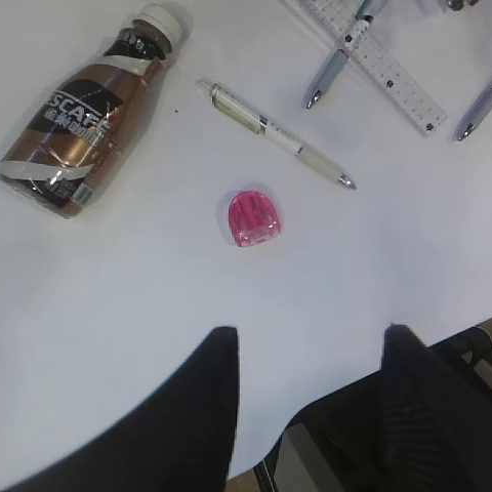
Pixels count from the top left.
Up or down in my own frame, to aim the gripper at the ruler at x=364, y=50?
up
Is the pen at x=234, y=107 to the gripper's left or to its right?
left
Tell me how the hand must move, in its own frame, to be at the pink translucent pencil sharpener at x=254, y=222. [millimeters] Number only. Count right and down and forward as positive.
-40, 61, 259
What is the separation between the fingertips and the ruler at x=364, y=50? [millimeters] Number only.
354
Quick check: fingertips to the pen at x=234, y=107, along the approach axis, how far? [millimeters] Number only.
305
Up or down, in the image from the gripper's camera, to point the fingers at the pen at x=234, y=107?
up
